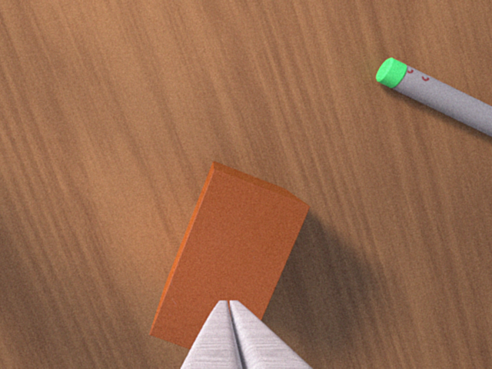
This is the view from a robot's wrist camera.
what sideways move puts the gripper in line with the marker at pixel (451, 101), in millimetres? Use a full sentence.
The sideways correction needed to align the end effector with the marker at pixel (451, 101) is 123 millimetres to the right.

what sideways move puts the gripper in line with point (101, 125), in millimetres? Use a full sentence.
The sideways correction needed to align the end effector with point (101, 125) is 68 millimetres to the left.

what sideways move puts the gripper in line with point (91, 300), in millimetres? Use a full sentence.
The sideways correction needed to align the end effector with point (91, 300) is 78 millimetres to the left.

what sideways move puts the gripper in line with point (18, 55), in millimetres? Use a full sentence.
The sideways correction needed to align the end effector with point (18, 55) is 112 millimetres to the left.

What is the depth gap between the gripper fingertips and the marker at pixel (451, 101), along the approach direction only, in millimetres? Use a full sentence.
Only counting the approach direction, the marker at pixel (451, 101) is forward of the fingertip plane by 59 millimetres.

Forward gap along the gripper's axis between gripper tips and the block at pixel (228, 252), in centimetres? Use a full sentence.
Only counting the approach direction, the block at pixel (228, 252) is forward of the fingertip plane by 2.2 centimetres.

